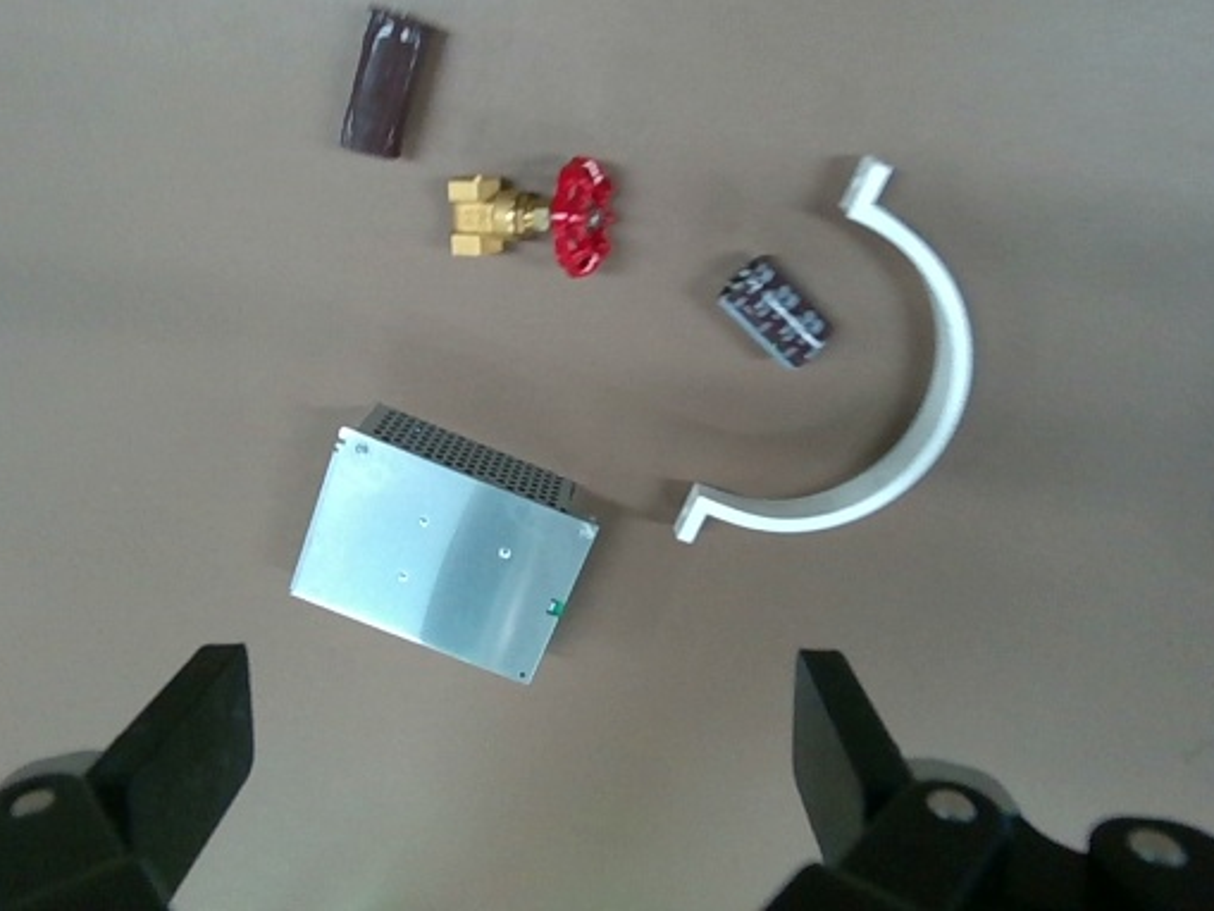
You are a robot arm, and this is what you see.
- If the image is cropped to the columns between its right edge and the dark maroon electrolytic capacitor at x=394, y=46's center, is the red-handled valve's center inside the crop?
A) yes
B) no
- A
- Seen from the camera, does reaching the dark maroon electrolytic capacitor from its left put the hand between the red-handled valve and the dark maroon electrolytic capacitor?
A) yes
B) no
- B
